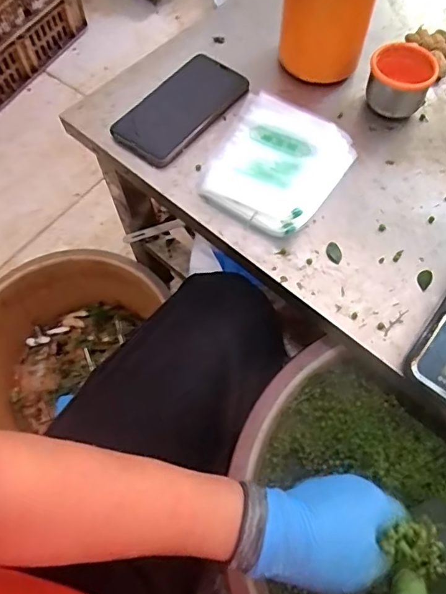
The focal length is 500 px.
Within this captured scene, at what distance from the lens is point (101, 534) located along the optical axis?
331 millimetres

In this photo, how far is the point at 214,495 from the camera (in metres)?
0.348

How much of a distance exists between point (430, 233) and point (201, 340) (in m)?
0.244

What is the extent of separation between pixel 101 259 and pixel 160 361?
16.48 inches

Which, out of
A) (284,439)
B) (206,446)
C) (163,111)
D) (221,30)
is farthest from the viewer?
(221,30)

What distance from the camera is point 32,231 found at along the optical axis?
1058mm

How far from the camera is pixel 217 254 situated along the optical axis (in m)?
0.651

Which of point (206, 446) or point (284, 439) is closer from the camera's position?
point (206, 446)

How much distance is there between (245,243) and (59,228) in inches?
27.63

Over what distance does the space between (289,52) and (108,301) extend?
0.574 m

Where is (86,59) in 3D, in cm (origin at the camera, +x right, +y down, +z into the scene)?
(-37.3, -65.2, 134.6)

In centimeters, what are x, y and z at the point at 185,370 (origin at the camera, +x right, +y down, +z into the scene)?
(-3.2, 6.5, 45.7)

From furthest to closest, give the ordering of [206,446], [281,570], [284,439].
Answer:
1. [284,439]
2. [206,446]
3. [281,570]

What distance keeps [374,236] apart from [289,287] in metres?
0.103

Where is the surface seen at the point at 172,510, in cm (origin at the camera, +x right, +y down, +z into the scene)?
(-3.1, 13.6, 33.7)

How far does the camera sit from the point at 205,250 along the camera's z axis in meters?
0.665

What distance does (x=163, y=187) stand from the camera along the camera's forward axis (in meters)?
0.497

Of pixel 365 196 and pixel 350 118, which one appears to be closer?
pixel 365 196

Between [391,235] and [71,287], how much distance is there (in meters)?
0.583

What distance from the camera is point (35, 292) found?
0.859 metres

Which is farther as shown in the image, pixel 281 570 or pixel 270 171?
pixel 270 171

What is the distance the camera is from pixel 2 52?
114.3cm

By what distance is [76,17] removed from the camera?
51.65 inches
